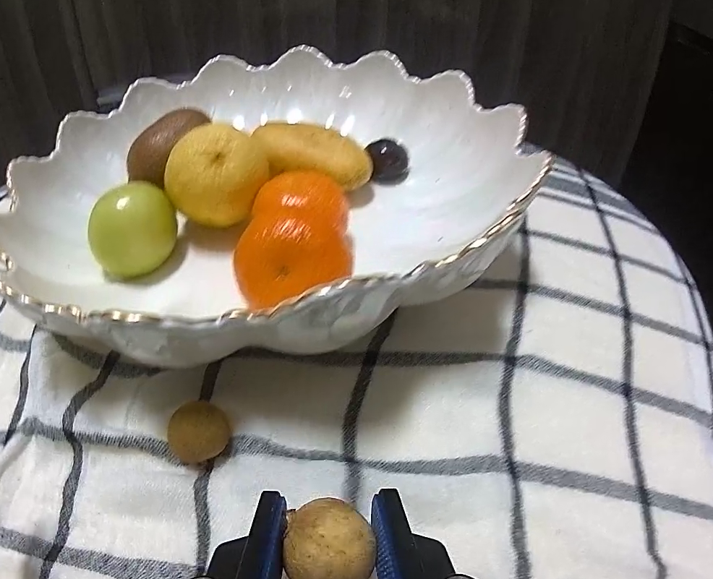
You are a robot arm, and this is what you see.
Give the depth of the spot at (544, 75) relative to the camera.
=> Roughly 64.3 cm
How far does the spot at (527, 269) sit from the spot at (500, 431)?
=> Roughly 10.6 cm
I want to know how far the spot at (527, 269) is from the camera.
=> Roughly 23.6 cm
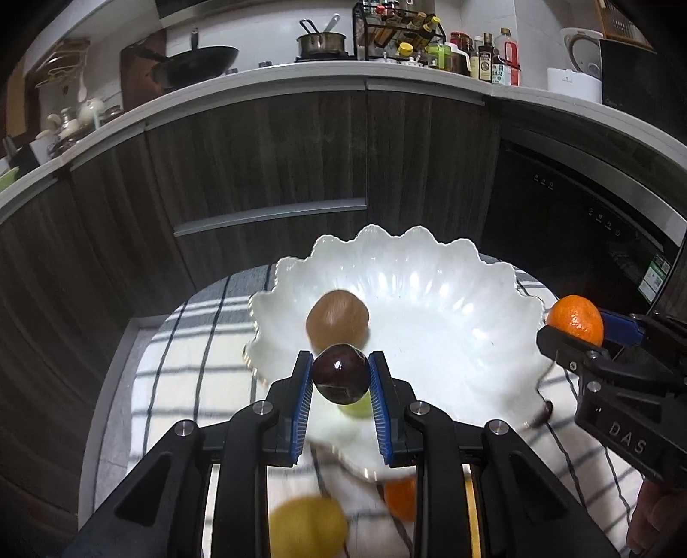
Give the depth of the spot at (518, 303) relative to the camera.
=> Roughly 23.7 cm
How far does the spot at (250, 389) sit from the spot at (297, 67)?
=> Roughly 64.3 cm
I want to know how far the spot at (317, 360) is from the camera.
=> Roughly 11.1 cm
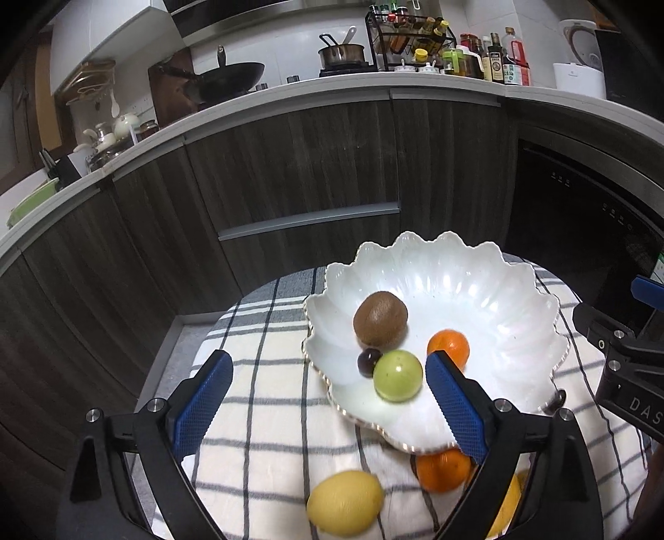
Give the depth of the spot at (486, 194) relative to the camera.
=> Roughly 68.7 cm
How far does the spot at (433, 330) sit from the spot at (347, 298)?
=> Roughly 11.5 cm
I want to know how far the spot at (218, 234) is from the camera.
=> Roughly 78.6 cm
